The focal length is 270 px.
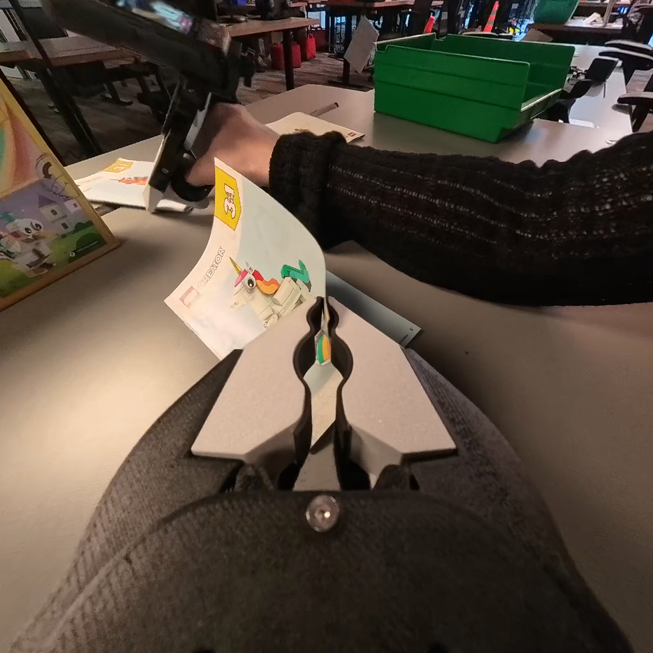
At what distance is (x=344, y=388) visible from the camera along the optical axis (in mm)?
81

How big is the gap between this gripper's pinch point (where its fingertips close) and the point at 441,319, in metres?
0.121

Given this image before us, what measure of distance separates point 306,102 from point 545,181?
616 millimetres

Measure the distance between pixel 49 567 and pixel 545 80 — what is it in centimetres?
88.1

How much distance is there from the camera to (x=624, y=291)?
193 millimetres

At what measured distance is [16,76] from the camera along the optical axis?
13.344 ft

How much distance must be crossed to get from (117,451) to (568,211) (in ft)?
1.076

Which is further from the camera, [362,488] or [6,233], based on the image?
[6,233]

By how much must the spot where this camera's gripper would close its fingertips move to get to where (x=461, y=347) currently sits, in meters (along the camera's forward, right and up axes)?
(0.058, 0.103, -0.031)

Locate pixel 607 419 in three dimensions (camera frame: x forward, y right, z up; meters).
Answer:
(0.175, 0.180, -0.059)

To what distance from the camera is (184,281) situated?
0.244 metres

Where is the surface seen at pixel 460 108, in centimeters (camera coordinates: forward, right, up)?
(46.9, 23.0, 37.3)

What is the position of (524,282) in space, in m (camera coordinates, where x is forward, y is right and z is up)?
(0.212, 0.153, 0.034)

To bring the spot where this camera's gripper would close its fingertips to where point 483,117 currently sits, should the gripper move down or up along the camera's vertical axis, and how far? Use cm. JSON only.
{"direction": "up", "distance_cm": 33.2}

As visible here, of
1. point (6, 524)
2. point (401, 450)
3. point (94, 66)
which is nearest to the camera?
point (401, 450)

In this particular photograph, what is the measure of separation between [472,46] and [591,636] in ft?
2.774

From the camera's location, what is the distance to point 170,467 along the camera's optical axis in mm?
61

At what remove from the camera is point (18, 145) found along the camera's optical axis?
199 millimetres

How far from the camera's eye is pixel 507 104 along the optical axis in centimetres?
42.2

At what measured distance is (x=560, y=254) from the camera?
192mm

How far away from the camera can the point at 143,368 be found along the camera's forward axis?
0.197 m

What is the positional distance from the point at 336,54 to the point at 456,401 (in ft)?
22.494

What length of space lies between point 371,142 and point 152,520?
561 millimetres

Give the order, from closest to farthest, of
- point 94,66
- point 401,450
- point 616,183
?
point 401,450, point 616,183, point 94,66

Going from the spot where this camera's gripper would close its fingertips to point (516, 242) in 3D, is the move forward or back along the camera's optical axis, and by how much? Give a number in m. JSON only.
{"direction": "forward", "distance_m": 0.050}

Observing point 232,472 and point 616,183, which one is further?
point 616,183
